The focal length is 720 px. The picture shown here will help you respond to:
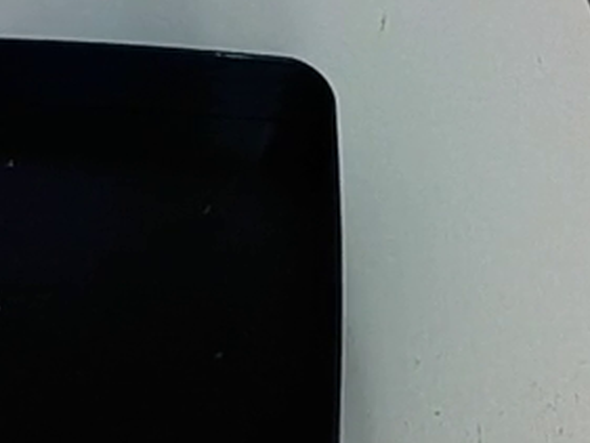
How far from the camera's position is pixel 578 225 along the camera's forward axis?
0.341 m

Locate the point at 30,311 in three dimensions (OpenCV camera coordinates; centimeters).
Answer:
(-10.9, 3.8, 28.4)

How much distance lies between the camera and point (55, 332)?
283 mm

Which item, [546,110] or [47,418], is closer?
[47,418]

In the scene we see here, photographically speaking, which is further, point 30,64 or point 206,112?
point 206,112

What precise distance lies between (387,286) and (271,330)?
0.055 m

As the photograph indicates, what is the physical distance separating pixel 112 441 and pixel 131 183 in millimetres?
112

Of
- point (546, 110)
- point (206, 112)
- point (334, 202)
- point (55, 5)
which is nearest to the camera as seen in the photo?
point (334, 202)

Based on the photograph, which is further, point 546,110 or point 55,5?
point 546,110

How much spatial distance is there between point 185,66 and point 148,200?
66mm

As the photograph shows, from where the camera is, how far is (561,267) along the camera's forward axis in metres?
0.331

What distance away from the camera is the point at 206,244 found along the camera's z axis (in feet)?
1.006

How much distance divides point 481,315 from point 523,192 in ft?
0.224

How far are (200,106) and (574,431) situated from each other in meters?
0.219

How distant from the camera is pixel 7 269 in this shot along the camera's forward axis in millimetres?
289

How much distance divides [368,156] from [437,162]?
34mm

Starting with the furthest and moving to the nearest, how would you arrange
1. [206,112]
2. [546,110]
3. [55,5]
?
[546,110] → [55,5] → [206,112]

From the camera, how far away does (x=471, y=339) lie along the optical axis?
1.023 feet

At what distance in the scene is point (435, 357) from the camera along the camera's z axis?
0.306 meters

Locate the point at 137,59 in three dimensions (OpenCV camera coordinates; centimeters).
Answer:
(-6.1, -6.3, 27.2)

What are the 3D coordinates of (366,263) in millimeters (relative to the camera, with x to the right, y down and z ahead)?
(31, 19, 317)

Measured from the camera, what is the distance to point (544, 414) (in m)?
0.304

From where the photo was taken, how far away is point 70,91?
0.936ft
